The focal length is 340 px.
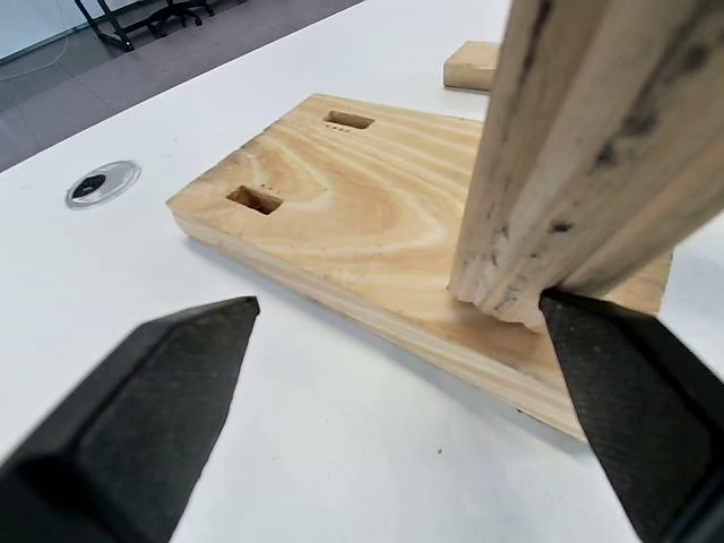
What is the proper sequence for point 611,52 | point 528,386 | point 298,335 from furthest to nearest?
point 298,335
point 528,386
point 611,52

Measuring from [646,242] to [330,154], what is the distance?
0.183 metres

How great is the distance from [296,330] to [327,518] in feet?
0.275

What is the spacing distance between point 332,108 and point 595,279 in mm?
226

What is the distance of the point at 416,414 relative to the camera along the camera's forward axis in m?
0.148

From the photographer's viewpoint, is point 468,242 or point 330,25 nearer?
point 468,242

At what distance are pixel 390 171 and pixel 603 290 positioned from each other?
0.138 metres

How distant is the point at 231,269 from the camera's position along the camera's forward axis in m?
0.207

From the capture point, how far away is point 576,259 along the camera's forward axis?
7.9 cm

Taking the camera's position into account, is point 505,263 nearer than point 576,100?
No

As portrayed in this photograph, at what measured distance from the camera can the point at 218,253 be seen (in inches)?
8.51

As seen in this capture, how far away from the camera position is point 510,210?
7.6cm

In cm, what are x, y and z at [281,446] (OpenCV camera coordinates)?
(-4.0, 6.7, 14.6)

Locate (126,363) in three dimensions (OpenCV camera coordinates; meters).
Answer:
(-0.041, 0.012, 0.057)

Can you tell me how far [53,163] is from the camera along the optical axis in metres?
0.302

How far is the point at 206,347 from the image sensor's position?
0.074 meters

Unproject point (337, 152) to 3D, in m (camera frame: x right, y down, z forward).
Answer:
(-0.024, -0.086, 0.214)

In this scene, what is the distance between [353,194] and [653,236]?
0.144 m

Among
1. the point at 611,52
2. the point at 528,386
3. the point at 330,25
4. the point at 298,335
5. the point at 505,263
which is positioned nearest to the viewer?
the point at 611,52

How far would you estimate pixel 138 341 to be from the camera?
62 millimetres

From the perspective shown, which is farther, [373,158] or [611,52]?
[373,158]

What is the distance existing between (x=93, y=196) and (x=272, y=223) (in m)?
0.189

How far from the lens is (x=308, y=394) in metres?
0.158
